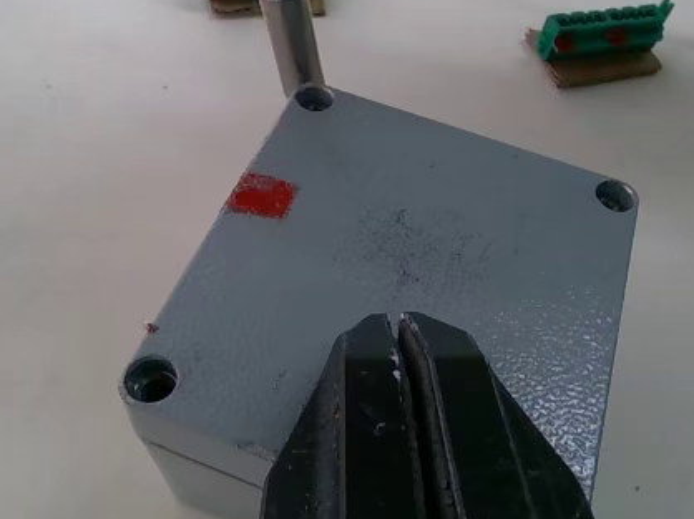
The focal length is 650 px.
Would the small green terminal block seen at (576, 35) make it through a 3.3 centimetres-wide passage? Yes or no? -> yes
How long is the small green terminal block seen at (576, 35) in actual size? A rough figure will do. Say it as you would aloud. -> four centimetres
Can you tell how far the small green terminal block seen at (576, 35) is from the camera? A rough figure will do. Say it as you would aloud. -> twenty-three centimetres
